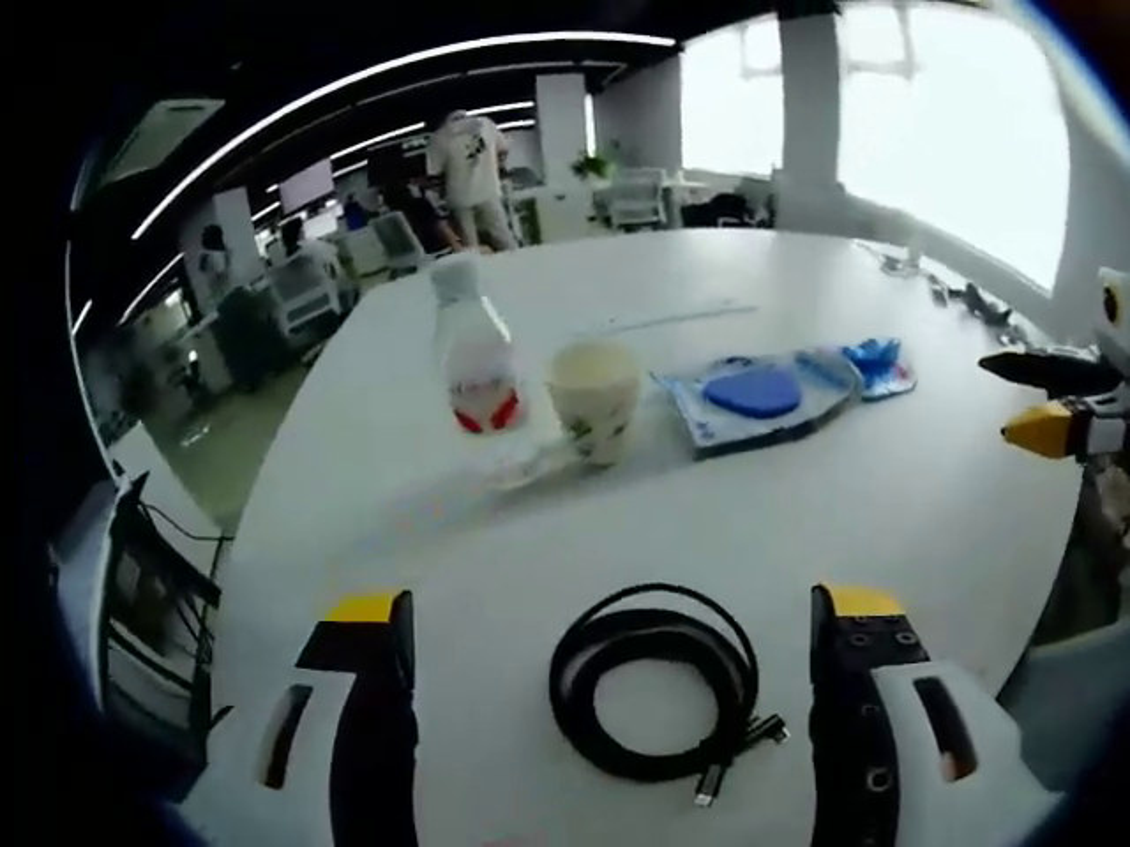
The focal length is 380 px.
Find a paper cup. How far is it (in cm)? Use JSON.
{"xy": [594, 374], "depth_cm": 26.3}
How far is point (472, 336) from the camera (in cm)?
20.7
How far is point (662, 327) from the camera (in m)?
0.490
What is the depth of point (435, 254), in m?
1.909
